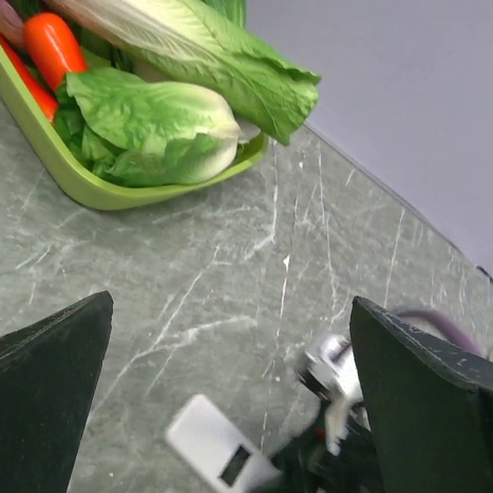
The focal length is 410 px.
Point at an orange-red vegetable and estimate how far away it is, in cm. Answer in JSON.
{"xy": [52, 44], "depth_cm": 37.1}
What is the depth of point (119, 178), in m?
0.350
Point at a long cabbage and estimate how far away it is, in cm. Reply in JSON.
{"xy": [183, 37], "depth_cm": 38.6}
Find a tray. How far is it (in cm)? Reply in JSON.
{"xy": [96, 194], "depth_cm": 36.9}
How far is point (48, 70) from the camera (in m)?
0.376
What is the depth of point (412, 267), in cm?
77.1
